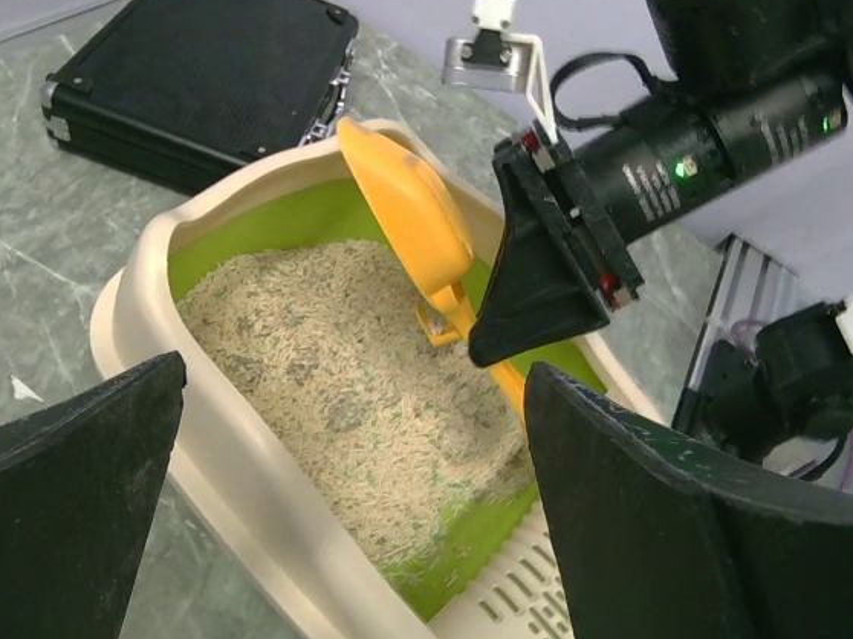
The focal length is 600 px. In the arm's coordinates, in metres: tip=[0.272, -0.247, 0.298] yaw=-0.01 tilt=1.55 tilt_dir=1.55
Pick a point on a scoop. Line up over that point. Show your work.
Scoop: pixel (416, 213)
Spot straight below the gripper: (264, 570)
Gap right in the picture ≈ 0.043 m
Gap up in the picture ≈ 0.135 m
Picture right, in the arm's axes = (cos(yaw), sin(yaw)) = (cos(-0.01), sin(-0.01)) = (1.000, -0.010)
Picture up, in the arm's axes = (-sin(yaw), cos(yaw)) = (0.010, 1.000)
Move = gap right * picture right + gap up * picture up = 0.043 * (1.000, -0.010) + 0.135 * (0.010, 1.000) = (0.044, 0.135) m
New position = tip + move = (0.272, -0.247) + (0.044, 0.135) = (0.316, -0.112) m
Distance to move = sqrt(0.044^2 + 0.135^2) = 0.142 m
Lined up to begin with (within 0.02 m)? 0.142 >= 0.02, so no
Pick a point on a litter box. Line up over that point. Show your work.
Litter box: pixel (494, 610)
Spot straight below the gripper: (264, 570)
Gap right in the picture ≈ 0.123 m
Gap up in the picture ≈ -0.011 m
Picture right, in the arm's axes = (cos(yaw), sin(yaw)) = (cos(-0.01), sin(-0.01)) = (1.000, -0.010)
Picture up, in the arm's axes = (-sin(yaw), cos(yaw)) = (0.010, 1.000)
Move = gap right * picture right + gap up * picture up = 0.123 * (1.000, -0.010) + (-0.011) * (0.010, 1.000) = (0.123, -0.012) m
New position = tip + move = (0.272, -0.247) + (0.123, -0.012) = (0.395, -0.259) m
Distance to move = sqrt(0.123^2 + (-0.012)^2) = 0.124 m
Lined up to begin with (within 0.02 m)? 0.124 >= 0.02, so no
